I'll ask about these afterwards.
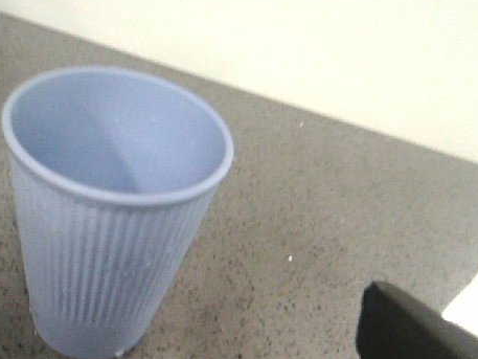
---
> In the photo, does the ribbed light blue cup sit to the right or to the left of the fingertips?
left
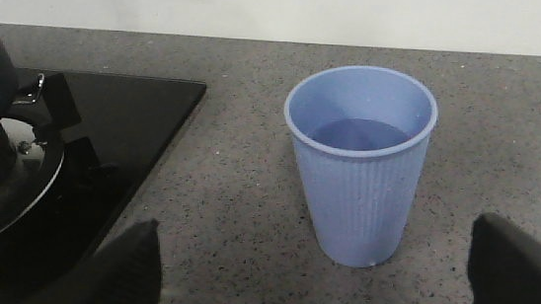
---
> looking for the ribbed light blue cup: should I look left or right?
right
